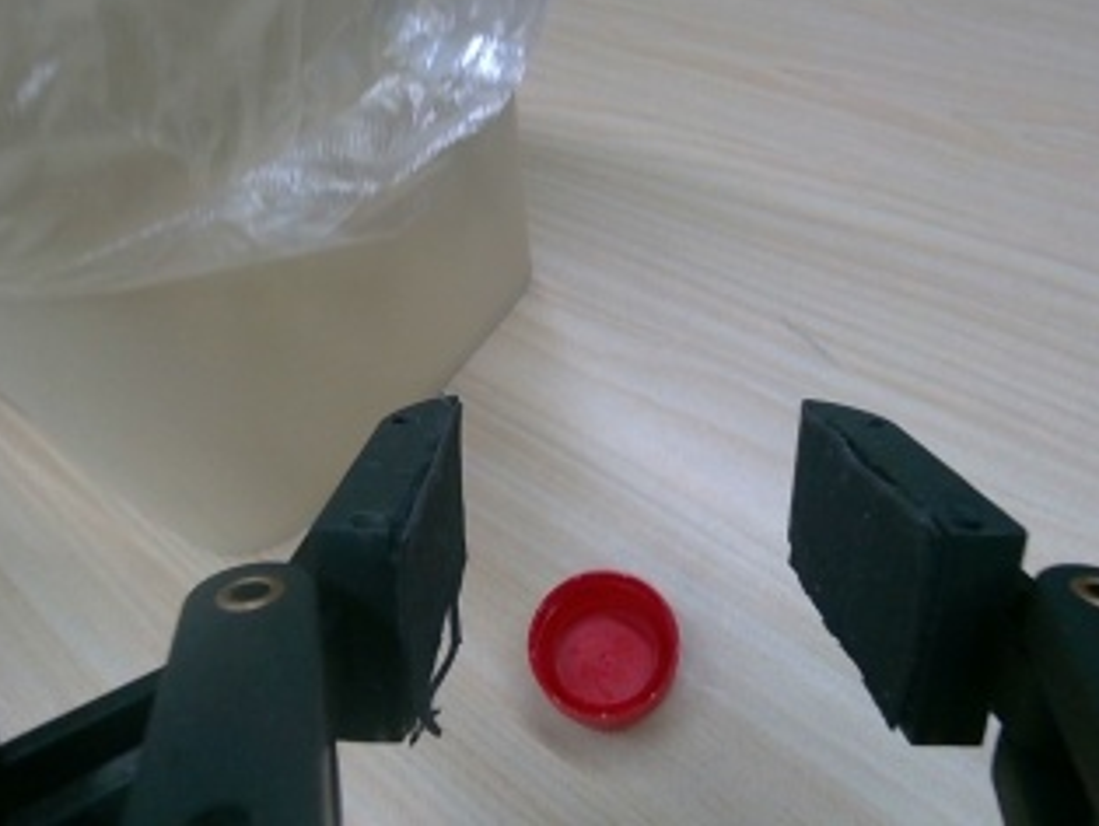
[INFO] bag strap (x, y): not in this picture
[INFO] range to the red bottle cap: 17.1 cm
